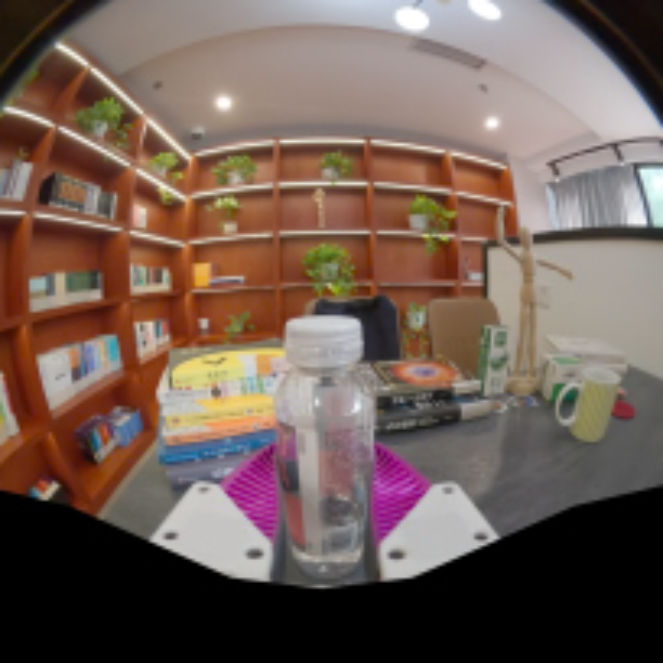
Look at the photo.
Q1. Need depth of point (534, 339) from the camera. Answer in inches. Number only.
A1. 17.7

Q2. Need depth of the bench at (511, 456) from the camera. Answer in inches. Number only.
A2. 10.9

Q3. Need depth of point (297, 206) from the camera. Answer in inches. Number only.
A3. 91.7

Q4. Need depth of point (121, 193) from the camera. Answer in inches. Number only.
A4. 48.9

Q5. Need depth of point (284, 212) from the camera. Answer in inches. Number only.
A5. 91.8

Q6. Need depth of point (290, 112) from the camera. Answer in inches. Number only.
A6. 69.9

